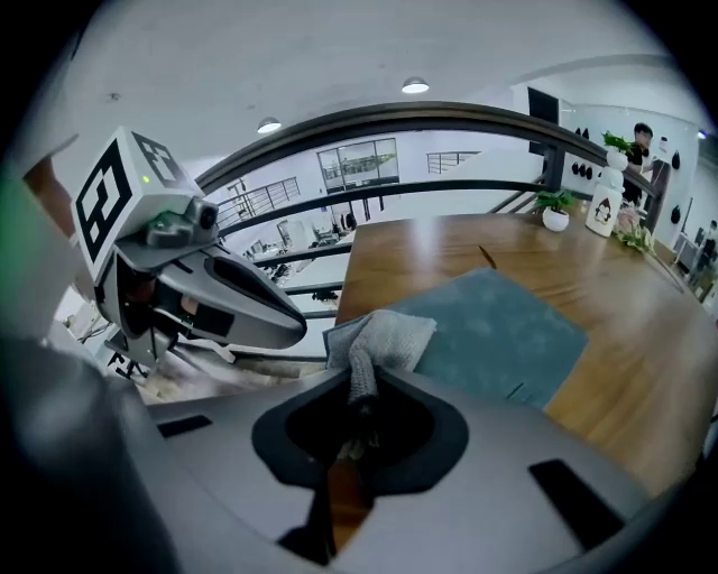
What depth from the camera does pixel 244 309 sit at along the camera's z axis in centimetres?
9.2

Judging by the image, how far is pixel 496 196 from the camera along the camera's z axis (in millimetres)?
1678

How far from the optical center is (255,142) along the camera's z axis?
0.353 meters

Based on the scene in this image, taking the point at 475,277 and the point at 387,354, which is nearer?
the point at 387,354

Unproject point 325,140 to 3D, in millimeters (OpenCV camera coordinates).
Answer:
(-98, -384, 366)

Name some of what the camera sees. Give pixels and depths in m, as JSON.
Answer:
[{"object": "crumpled grey cloth", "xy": [379, 333], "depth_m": 0.122}]

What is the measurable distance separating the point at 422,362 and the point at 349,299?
0.366 feet

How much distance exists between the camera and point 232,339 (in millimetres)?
93

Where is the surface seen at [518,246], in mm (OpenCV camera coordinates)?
(262, -67, 224)

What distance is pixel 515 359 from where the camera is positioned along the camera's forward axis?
9.8 centimetres

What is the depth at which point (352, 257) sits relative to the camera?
283 mm

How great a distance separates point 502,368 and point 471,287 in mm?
86

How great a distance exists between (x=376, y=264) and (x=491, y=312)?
165mm

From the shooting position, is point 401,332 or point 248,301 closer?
point 248,301

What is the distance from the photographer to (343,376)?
0.093 m

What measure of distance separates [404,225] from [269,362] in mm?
1144

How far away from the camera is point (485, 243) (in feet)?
0.800

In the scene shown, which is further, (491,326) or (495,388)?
(491,326)
